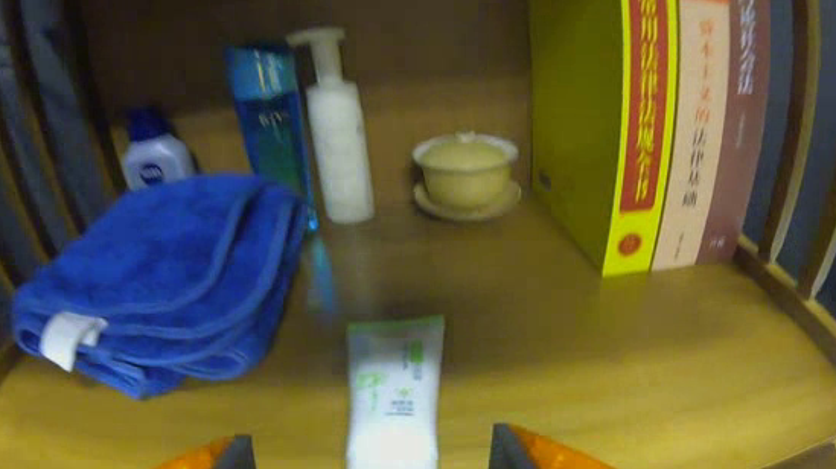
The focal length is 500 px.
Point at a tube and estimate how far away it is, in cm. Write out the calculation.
Pixel: (393, 421)
Edge pixels: (347, 421), (437, 423)
Size in pixels = √((437 − 347)² + (423 − 421)²) = 90 px
Real size ≈ 3.7 cm
Distance = focal length × real size ÷ size in pixels = 500 × 3.7 ÷ 90 = 20.6 cm
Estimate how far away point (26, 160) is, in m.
0.32
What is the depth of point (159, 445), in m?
0.23
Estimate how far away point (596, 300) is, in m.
0.30
